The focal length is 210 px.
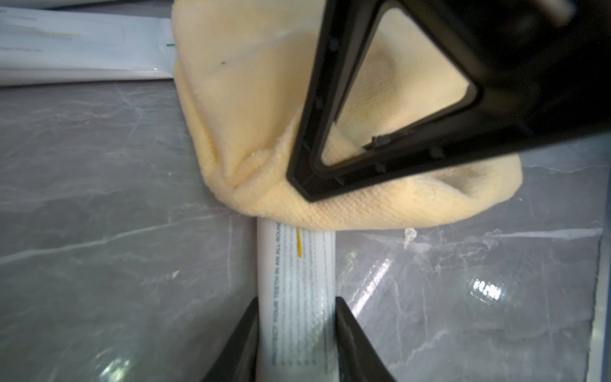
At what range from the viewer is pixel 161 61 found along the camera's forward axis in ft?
0.410

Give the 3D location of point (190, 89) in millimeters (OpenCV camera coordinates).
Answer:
(-54, -45, 105)

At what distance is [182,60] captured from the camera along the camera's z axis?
10.1 cm

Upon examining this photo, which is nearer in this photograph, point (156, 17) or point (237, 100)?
point (237, 100)

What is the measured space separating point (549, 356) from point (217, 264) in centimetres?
19.1

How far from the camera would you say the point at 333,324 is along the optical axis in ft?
0.273

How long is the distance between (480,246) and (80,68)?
0.251m

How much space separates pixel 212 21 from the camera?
0.342ft

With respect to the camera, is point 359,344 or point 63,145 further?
point 63,145

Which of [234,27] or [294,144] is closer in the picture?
[294,144]

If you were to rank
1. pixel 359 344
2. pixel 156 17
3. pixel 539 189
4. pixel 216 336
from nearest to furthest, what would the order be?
pixel 359 344 < pixel 216 336 < pixel 156 17 < pixel 539 189

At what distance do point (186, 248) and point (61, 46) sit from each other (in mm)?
118

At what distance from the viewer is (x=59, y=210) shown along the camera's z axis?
0.095m

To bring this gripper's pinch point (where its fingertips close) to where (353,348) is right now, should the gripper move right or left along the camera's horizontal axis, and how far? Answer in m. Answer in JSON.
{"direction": "right", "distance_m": 0.017}

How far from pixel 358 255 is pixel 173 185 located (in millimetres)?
103

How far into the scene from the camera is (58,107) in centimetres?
11.0

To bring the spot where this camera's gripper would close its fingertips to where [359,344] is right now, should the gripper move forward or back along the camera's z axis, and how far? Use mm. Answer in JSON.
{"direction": "back", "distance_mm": 29}

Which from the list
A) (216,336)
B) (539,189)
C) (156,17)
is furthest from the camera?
(539,189)

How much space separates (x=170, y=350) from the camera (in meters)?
0.086

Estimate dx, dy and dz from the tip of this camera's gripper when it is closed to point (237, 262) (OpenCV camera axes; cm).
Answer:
(-3.0, -1.7, 0.8)

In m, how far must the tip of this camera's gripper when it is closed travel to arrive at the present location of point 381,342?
0.046

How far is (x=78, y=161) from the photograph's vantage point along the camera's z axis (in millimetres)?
103

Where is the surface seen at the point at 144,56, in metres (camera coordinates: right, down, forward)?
(-0.089, -0.071, 0.123)

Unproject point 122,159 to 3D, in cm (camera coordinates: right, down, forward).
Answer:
(-8.9, -1.3, 10.8)

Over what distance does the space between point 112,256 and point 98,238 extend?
0.034 feet

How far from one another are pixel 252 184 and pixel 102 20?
13.3 cm

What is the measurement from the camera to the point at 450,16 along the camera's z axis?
0.145ft
